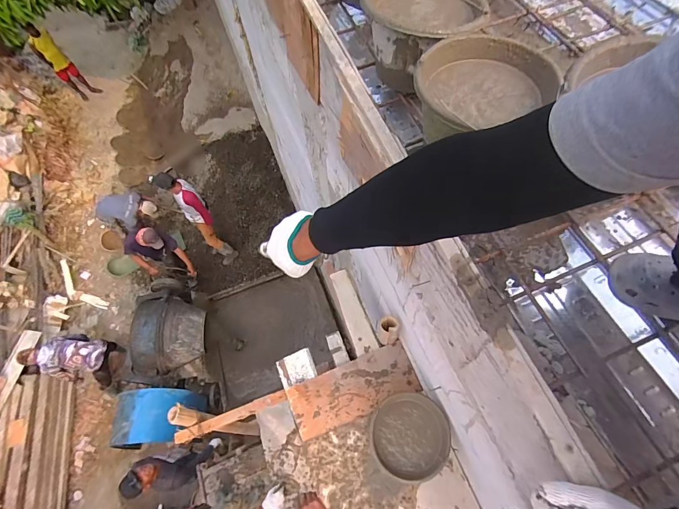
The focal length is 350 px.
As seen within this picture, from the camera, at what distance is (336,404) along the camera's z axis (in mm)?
1249

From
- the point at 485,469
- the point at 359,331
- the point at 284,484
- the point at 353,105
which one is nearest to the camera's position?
the point at 353,105

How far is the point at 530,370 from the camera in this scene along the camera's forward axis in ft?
1.665

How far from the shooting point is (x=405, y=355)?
1.325 meters

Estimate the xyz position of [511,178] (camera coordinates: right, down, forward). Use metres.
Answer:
(0.146, -0.064, 0.296)

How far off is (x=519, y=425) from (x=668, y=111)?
58.9cm

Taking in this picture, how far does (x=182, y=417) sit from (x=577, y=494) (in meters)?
1.160

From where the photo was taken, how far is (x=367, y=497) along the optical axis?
1137 mm

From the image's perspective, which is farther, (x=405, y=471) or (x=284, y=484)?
(x=284, y=484)

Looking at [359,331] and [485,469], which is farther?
[359,331]

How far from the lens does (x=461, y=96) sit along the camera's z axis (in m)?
0.637

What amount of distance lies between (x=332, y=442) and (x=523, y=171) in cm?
116.8

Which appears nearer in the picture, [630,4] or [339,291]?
[630,4]

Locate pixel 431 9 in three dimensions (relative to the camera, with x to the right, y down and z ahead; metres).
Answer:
(0.195, -0.522, 0.744)

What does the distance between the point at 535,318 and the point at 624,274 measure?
154mm

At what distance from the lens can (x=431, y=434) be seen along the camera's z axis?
109.7 cm

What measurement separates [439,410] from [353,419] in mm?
303

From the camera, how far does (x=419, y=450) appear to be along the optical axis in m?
1.081

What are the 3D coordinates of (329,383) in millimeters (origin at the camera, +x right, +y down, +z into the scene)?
(-36, 471, 1279)

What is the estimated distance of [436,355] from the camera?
0.986m

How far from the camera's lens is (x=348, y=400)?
4.120ft

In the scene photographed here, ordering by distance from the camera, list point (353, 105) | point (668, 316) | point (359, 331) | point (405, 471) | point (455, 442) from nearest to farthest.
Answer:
point (668, 316) → point (353, 105) → point (405, 471) → point (455, 442) → point (359, 331)

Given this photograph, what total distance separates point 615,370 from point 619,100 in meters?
0.568
